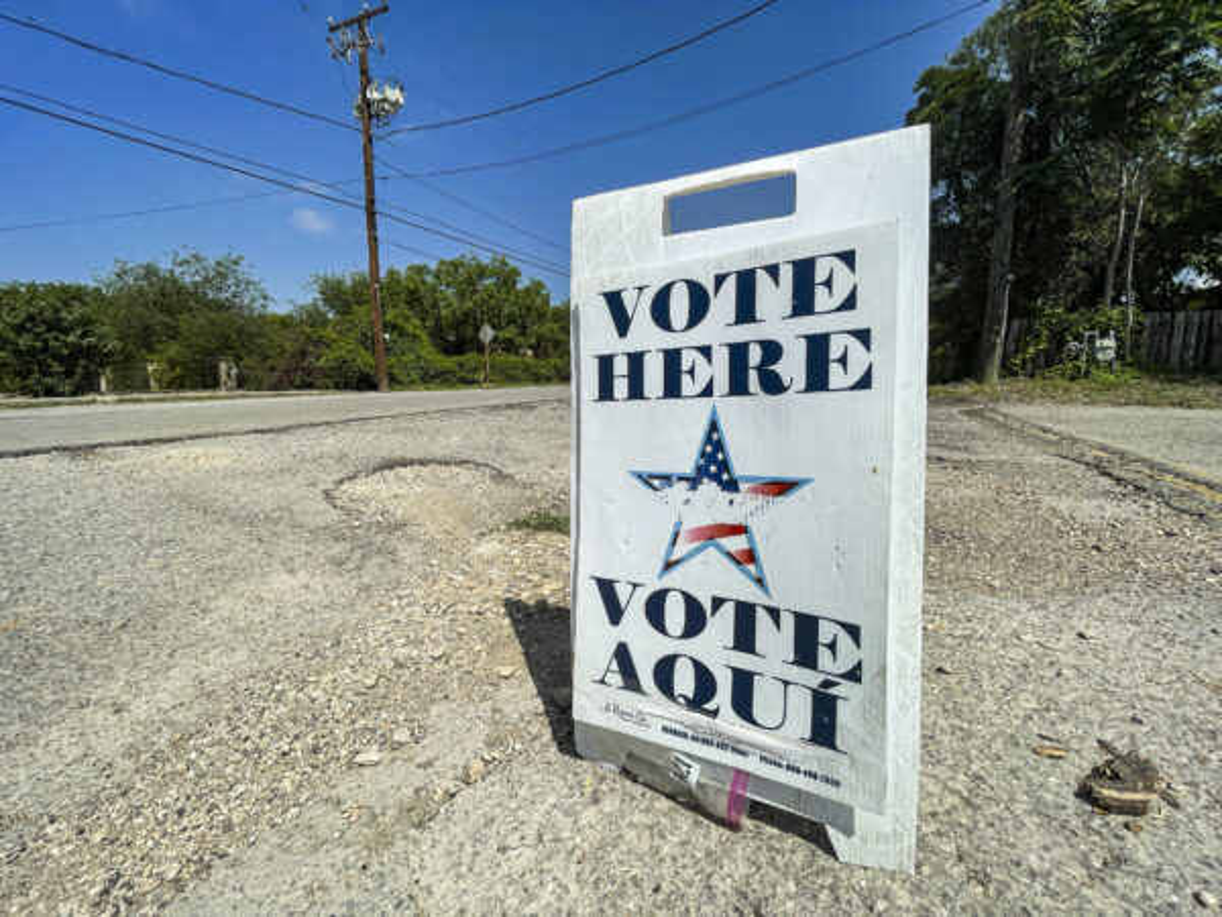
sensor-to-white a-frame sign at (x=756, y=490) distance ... 39 in
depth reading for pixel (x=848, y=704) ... 37 in
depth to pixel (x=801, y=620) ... 38 in
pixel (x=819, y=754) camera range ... 37 in
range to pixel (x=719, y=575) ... 40 in
